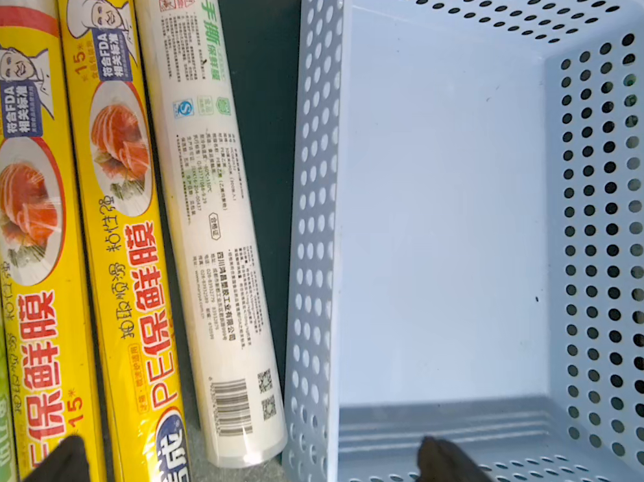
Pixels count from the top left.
[request] Placing a thin print of this photo face down on a lightbox and looking down through the paper, which side would the white roll at (x=203, y=165) appear on: right or left?
1) left
2) right
[reply] 2
[request] Suppose someone nudged the yellow roll at (x=122, y=219) closer to the gripper. In the camera's view, would it shift right or left?
1) right
2) left
[reply] 1
